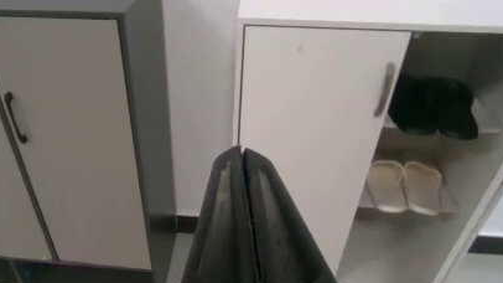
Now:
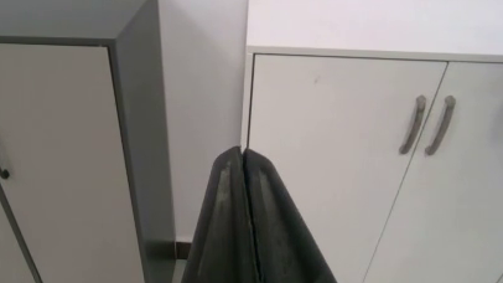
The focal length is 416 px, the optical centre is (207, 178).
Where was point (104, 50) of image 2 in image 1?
[114, 23]
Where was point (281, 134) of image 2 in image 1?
[270, 100]
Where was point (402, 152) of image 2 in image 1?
[376, 114]
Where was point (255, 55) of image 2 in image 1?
[246, 26]
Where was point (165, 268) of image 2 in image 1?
[166, 239]
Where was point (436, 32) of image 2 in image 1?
[405, 8]
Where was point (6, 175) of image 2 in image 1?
[25, 140]
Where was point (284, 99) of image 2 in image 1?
[271, 67]
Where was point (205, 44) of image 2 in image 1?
[203, 25]
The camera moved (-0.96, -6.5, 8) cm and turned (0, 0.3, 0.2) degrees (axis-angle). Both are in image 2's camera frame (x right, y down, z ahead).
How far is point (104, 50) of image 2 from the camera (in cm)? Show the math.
In image 1: (114, 23)
Lens distortion: small
With the camera's turn undone = (114, 23) rotated by (0, -0.3, -0.2) degrees = (111, 23)
Disparity in y = 23 - 50 = -27 px
Pixels from centre = 23 - 178 = -155 px
Depth = (focal length * move down - pixels from centre * move ahead) / disparity = (416 * (-6.5) - (-155) * 8) / (-27) = (-2704 - (-1240)) / (-27) = -1464 / (-27) = 54.2 cm
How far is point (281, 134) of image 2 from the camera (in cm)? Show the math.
In image 1: (270, 100)
Lens distortion: small
With the camera's turn undone = (270, 100) rotated by (0, -0.3, -0.2) degrees = (268, 100)
Disparity in y = 100 - 134 = -34 px
Pixels from centre = 100 - 178 = -78 px
Depth = (focal length * move down - pixels from centre * move ahead) / disparity = (416 * (-6.5) - (-78) * 8) / (-34) = (-2704 - (-624)) / (-34) = -2080 / (-34) = 61.2 cm
